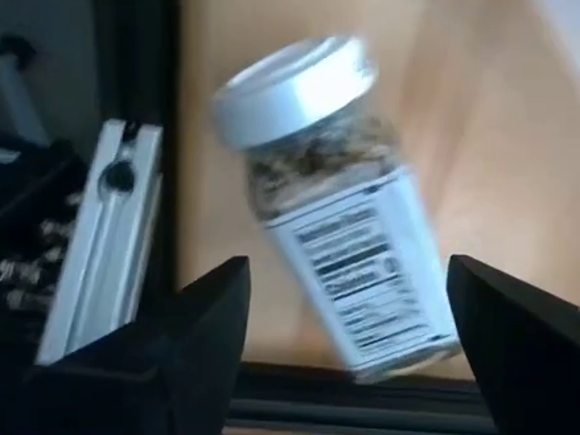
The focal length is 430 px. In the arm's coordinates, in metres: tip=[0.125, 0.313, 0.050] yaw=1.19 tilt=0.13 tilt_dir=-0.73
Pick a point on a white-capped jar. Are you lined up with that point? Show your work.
White-capped jar: at (334, 201)
Going straight down, the gripper lands at: (351, 254)
Offset right in the image ≈ -0.004 m
Offset up in the image ≈ 0.017 m
Image right, in the arm's axes = (cos(yaw), sin(yaw)) = (cos(1.19), sin(1.19)) = (0.372, 0.928)
Image up, in the arm's axes = (-sin(yaw), cos(yaw)) = (-0.928, 0.372)
Move = offset right × image right + offset up × image up = -0.004 × (0.372, 0.928) + 0.017 × (-0.928, 0.372) = (-0.017, 0.003) m
Target = tip + move = (0.125, 0.313) + (-0.017, 0.003) = (0.108, 0.316) m
Length of the move = √((-0.017)² + 0.003²) = 0.017 m
Lined up (within 0.02 m)? 0.017 < 0.02, so yes
